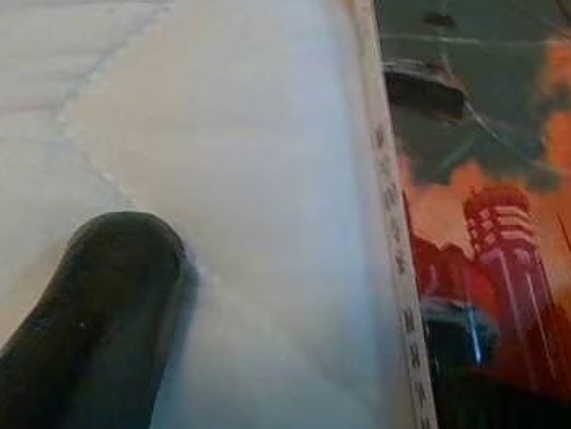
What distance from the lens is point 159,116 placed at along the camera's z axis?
0.113 metres

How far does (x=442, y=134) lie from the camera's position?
0.347ft

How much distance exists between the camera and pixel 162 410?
10.0cm

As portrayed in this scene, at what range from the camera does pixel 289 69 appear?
0.116m

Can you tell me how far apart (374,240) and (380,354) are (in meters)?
0.018

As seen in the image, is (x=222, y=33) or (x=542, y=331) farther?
(x=222, y=33)

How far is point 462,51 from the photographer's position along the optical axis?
0.363 feet

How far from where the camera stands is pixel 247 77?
115 mm

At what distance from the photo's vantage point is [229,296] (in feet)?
0.334

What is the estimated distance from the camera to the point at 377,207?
109 mm

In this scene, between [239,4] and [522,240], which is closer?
[522,240]

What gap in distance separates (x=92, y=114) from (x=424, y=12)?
5.9 cm

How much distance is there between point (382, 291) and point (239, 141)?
0.112 ft

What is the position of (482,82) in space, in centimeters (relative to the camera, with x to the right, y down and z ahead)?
(3.3, -2.2, 10.9)

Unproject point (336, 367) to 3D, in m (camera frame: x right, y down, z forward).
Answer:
(0.008, 0.023, 0.100)

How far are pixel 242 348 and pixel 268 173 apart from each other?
0.028 m

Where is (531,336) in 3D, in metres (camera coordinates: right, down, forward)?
(0.036, 0.018, 0.094)

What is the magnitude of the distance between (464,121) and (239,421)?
5.9 cm

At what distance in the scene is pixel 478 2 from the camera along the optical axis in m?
0.114

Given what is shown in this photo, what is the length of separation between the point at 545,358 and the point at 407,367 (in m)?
0.021
